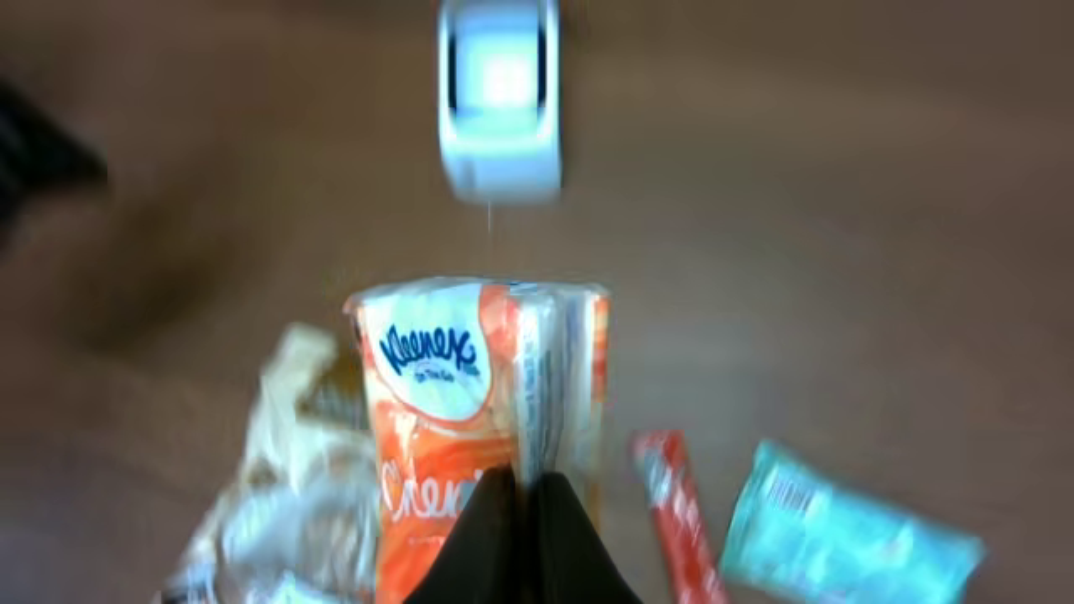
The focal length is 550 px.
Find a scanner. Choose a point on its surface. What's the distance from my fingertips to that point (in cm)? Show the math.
Where the fingertips would meet: pixel (531, 499), depth ≈ 9.5 cm
Scanner: pixel (497, 101), depth ≈ 38.9 cm
Forward = object depth − fingertip depth = 38.9 − 9.5 = 29.4 cm
Right of the fingertips ≈ -2.5 cm
Down from the fingertips ≈ -17.7 cm
Total distance = √(forward² + right² + down²) = √(29.4² + (-2.5)² + (-17.7)²) = 34.4 cm
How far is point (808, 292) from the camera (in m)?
0.386
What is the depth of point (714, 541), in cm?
35.0
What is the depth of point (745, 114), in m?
0.432
